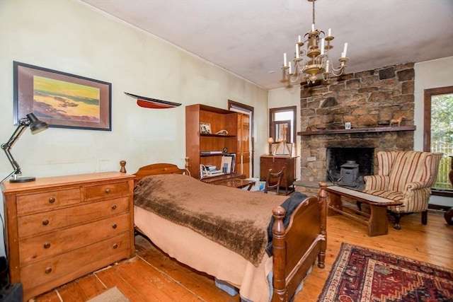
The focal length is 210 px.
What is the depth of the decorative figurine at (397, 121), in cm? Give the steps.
Opposite edges: (389, 122), (404, 118)
Actual size ≈ 31.3 cm
Size in the image = √((404 - 389)² + (122 - 118)²) = 16 px
Depth = focal length · actual size / size in the image = 210 · 31.3 / 16 = 410.8 cm
